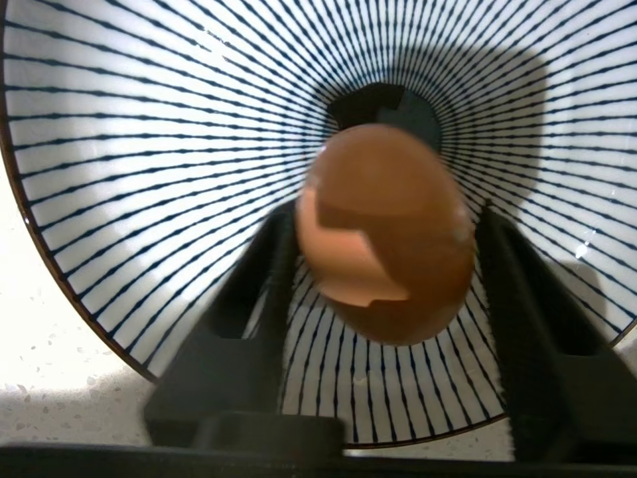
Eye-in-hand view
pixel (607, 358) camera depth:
7 centimetres
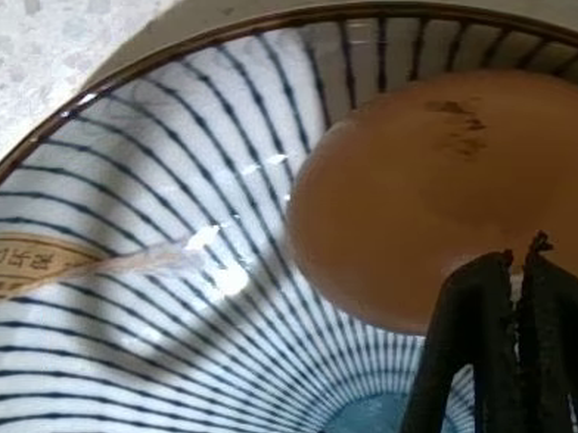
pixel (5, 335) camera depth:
18 centimetres
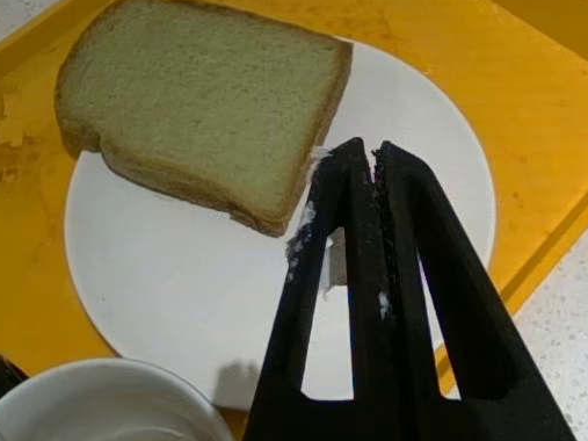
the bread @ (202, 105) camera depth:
37 centimetres
